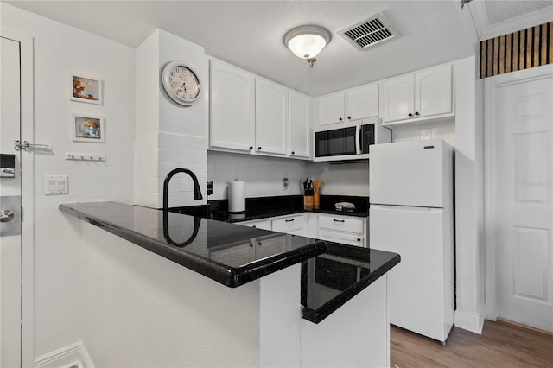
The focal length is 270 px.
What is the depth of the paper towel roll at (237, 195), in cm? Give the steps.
Opposite edges: (236, 180), (236, 213)
True size ≈ 33.7 cm
Size in pixels = 213 − 180 = 33 px
Depth = focal length × true size / size in pixels = 270 × 33.7 / 33 = 275.7 cm
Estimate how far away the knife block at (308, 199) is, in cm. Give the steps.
Opposite edges: (308, 189), (308, 210)
True size ≈ 27.3 cm
Size in pixels = 210 − 189 = 21 px
Depth = focal length × true size / size in pixels = 270 × 27.3 / 21 = 351.0 cm
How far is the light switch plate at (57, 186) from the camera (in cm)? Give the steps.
Opposite edges: (43, 185), (68, 185)
True size ≈ 16.0 cm
Size in pixels = 68 − 43 = 25 px
Depth = focal length × true size / size in pixels = 270 × 16.0 / 25 = 172.8 cm
